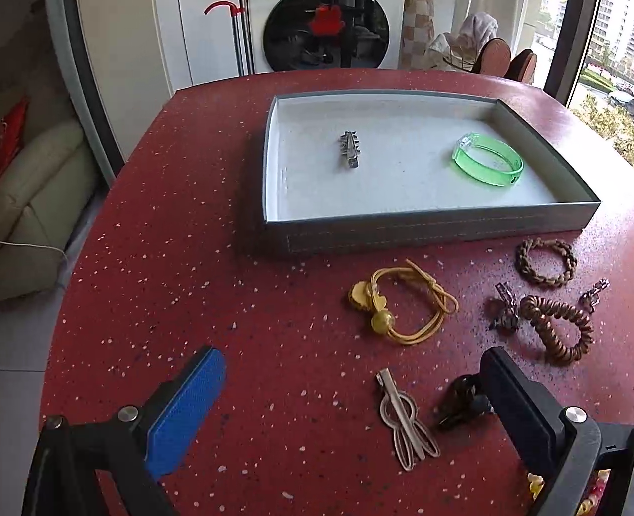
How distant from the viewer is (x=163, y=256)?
8.75 inches

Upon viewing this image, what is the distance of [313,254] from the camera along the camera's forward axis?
20.7 cm

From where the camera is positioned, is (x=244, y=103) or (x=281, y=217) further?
(x=244, y=103)

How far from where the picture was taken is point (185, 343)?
6.90 inches

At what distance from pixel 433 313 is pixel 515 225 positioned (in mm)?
101

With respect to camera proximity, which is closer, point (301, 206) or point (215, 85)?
point (301, 206)

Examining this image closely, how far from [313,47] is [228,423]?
4.088ft

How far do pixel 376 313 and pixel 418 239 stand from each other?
6.6 centimetres

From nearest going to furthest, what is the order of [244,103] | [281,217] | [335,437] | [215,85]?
[335,437] < [281,217] < [244,103] < [215,85]

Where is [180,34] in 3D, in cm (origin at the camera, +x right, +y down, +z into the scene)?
(-54.2, -82.7, 84.6)

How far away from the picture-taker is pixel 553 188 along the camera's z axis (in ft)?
0.800

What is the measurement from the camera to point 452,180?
0.251m

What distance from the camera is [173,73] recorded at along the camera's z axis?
0.808 meters

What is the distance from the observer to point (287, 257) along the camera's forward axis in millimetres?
205

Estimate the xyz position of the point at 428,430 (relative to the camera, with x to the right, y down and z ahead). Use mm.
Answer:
(55, 89, 133)

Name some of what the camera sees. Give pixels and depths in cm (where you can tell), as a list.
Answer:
- green bangle (487,159)
- silver clip (349,152): 27.1 cm
- yellow cord (409,303)
- red tabletop (199,278): 20.6 cm
- gray tray (429,223): 18.9 cm

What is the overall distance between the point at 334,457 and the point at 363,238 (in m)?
0.131

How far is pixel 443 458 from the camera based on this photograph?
0.123m
